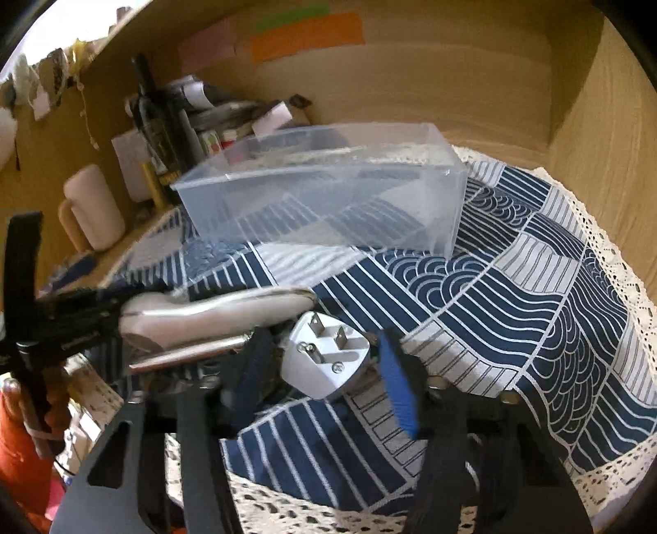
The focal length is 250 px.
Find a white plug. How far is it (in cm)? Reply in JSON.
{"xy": [327, 355], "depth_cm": 10.8}
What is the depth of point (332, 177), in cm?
16.9
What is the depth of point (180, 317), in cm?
14.2
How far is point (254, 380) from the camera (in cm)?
8.2
